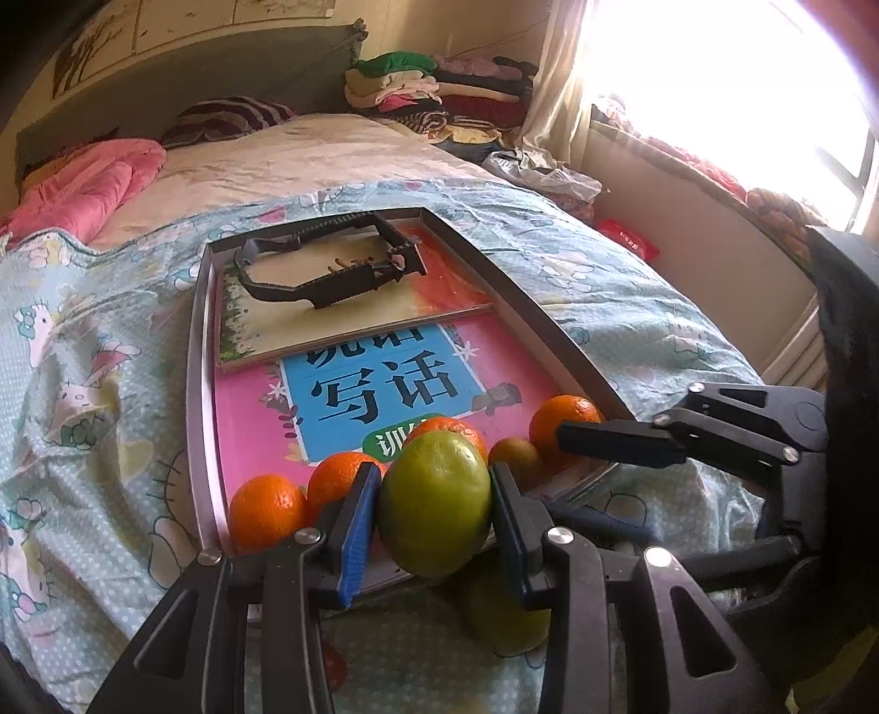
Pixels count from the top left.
The green fruit at (434,497): how wide? -> approximately 36 mm
What depth would a depth sensor at the camera report for the green fruit at (434,497)? -> approximately 97 mm
